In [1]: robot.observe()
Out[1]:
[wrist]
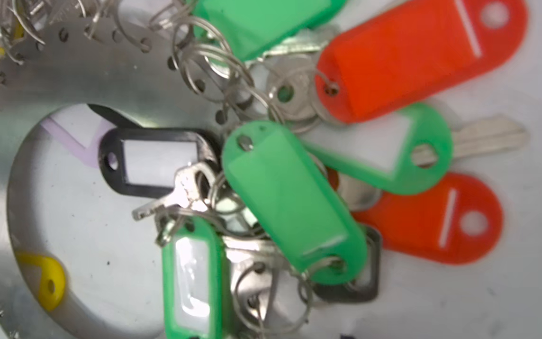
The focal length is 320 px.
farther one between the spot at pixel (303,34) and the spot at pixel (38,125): The spot at pixel (38,125)
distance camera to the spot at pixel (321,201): 0.083 m
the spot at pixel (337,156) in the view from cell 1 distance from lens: 0.089 m
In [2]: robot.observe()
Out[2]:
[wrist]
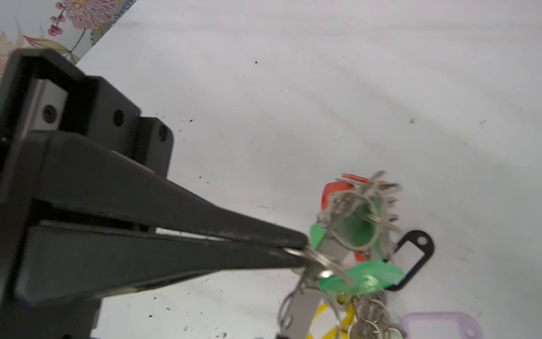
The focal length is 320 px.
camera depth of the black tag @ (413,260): 0.229 m
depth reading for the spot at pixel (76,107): 0.120 m
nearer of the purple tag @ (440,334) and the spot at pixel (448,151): The purple tag @ (440,334)
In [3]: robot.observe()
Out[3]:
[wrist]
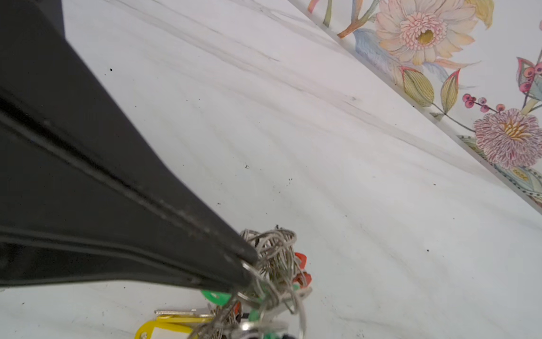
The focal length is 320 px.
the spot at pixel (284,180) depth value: 0.347 m
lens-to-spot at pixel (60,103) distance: 0.063 m
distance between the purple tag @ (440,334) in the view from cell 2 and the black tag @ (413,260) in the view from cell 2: 0.046 m
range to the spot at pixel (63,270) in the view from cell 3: 0.087 m
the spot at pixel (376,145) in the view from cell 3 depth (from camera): 0.416 m
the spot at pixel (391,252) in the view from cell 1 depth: 0.089 m
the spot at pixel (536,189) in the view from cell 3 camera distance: 0.464 m
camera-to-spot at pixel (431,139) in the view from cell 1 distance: 0.080 m
